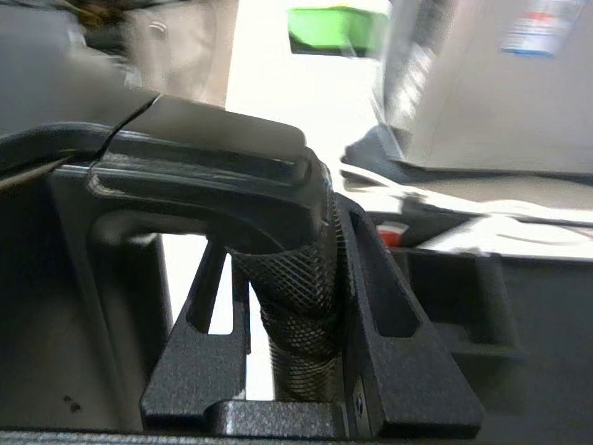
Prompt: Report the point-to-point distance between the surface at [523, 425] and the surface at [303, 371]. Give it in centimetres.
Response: Approx. 30 centimetres.

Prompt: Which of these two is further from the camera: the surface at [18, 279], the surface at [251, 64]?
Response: The surface at [251, 64].

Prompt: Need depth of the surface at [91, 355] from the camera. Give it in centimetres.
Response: Approx. 10 centimetres.

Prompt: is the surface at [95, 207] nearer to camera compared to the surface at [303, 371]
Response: Yes.

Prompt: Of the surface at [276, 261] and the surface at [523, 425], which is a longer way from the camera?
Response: The surface at [523, 425].

